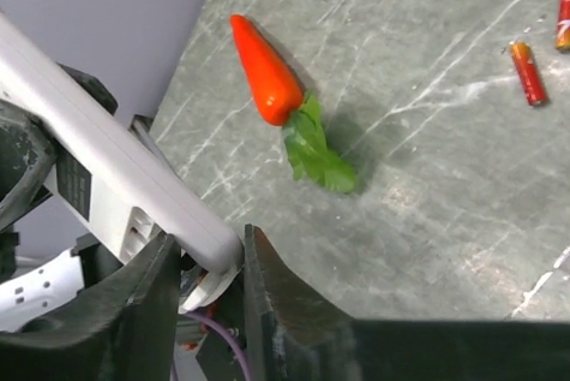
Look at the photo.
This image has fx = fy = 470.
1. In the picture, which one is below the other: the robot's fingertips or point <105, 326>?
Point <105, 326>.
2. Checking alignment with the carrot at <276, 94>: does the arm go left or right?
Right.
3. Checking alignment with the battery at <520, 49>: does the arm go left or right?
Right.
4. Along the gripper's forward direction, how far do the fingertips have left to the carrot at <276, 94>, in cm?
~26.4 centimeters.
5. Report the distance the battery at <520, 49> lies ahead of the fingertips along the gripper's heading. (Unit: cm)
~18.4 centimeters.
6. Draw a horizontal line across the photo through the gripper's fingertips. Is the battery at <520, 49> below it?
No.
